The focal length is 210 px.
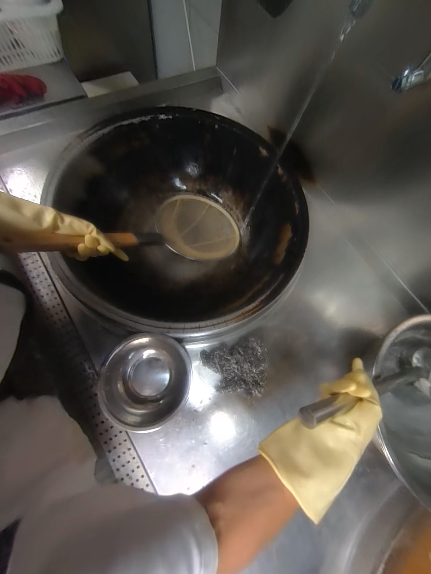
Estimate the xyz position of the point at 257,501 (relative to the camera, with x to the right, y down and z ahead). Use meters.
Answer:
(0.047, 0.239, 0.236)

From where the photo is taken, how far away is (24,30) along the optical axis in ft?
1.985

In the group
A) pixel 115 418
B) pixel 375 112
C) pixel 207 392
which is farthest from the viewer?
pixel 375 112

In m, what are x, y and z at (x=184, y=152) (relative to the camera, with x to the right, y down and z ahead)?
(-0.110, -0.481, 0.755)

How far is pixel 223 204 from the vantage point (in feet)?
2.756

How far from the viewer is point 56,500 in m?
0.169

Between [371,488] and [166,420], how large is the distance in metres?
0.507

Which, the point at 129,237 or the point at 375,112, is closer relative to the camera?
the point at 129,237

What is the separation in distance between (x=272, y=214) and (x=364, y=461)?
72.6 cm

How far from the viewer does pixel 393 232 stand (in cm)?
70.9

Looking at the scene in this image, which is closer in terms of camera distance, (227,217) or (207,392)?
(207,392)

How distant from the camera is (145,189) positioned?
2.573ft

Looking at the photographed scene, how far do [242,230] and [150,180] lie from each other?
1.273 feet

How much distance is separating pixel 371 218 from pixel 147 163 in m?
0.797

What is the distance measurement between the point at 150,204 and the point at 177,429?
2.341 ft

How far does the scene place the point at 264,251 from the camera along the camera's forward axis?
0.702 metres

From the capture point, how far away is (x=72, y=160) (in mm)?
623

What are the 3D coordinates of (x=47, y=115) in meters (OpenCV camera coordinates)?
(-0.506, -0.518, 0.637)

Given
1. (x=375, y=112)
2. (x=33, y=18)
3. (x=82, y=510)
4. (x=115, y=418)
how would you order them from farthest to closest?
1. (x=375, y=112)
2. (x=33, y=18)
3. (x=115, y=418)
4. (x=82, y=510)

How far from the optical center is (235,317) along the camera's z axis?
518mm

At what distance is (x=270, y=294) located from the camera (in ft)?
1.786

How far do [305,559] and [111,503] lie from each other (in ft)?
1.719

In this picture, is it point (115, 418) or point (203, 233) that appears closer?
point (115, 418)
